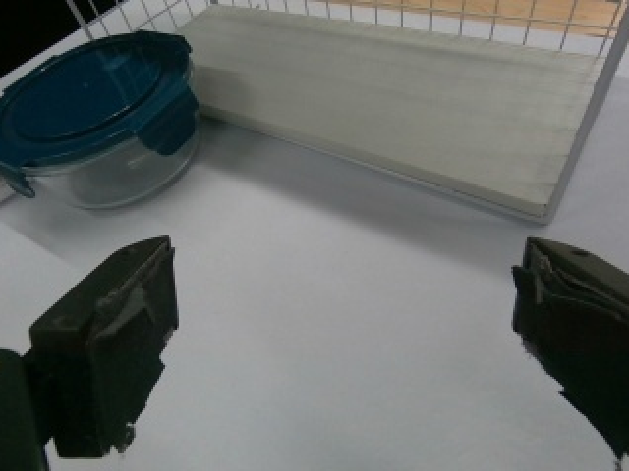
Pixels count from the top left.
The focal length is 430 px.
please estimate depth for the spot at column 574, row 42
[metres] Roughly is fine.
0.32 metres
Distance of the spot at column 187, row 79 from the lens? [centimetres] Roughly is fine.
27 centimetres
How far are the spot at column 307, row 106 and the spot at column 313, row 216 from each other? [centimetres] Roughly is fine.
10 centimetres
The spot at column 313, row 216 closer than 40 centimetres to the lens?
yes
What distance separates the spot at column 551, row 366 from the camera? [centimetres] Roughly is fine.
9 centimetres
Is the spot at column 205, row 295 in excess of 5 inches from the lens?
yes
